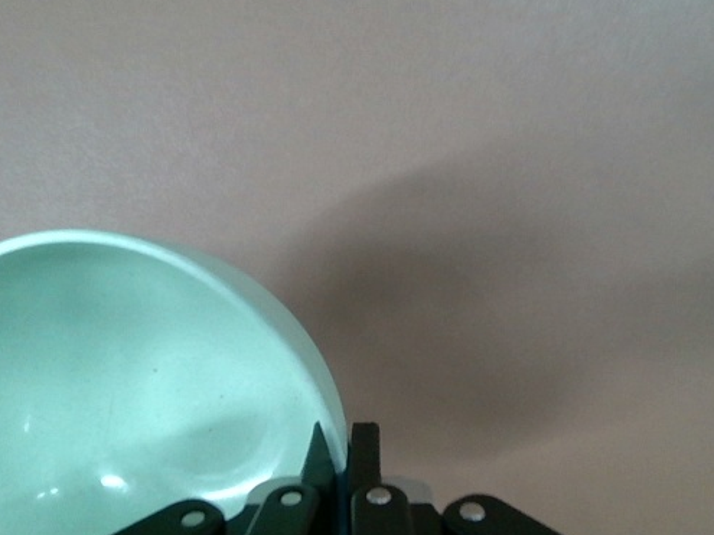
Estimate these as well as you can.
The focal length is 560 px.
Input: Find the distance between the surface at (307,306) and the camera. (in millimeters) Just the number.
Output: 274
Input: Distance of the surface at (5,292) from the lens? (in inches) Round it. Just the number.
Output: 6
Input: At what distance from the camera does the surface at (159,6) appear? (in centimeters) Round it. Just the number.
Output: 25
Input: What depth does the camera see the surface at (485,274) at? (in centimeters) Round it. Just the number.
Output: 25
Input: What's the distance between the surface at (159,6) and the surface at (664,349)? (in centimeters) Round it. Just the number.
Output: 28
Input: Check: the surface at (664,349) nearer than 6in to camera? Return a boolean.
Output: false
